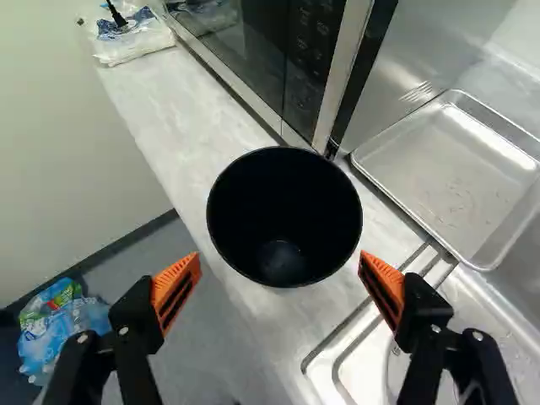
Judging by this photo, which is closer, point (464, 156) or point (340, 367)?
point (340, 367)

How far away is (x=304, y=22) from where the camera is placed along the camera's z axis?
0.575 feet

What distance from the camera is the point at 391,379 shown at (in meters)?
0.217

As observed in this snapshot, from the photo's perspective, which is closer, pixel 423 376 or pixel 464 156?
pixel 423 376

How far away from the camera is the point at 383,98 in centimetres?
23.8

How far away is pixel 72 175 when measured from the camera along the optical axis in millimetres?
730

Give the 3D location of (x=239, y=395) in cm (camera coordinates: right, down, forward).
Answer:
(-17.1, 82.5, 89.4)

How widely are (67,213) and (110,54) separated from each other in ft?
2.427

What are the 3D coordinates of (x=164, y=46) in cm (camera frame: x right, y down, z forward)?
(-26.8, -39.3, 47.1)

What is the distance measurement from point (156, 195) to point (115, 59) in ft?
2.348

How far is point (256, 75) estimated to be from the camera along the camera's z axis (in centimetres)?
28.7

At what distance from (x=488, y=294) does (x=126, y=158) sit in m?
1.081

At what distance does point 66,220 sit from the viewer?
2.791 feet

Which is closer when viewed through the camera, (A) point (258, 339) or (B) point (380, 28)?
(B) point (380, 28)

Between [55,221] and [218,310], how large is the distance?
2.677 feet

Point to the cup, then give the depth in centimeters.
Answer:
[284, 216], 21.4 centimeters

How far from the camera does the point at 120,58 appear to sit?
44.2 cm

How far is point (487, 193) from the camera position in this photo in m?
0.317

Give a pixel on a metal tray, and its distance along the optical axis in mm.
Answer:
(460, 173), 336 mm
